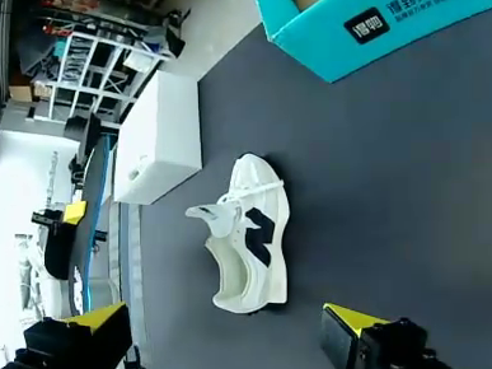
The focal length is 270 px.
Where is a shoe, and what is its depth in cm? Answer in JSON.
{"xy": [248, 219], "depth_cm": 44.3}
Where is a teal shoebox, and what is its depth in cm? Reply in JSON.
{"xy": [355, 18], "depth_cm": 25.7}
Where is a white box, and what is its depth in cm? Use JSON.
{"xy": [160, 139], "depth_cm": 63.7}
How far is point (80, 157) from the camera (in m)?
3.441
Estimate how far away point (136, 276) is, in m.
1.059
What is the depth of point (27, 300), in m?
1.209
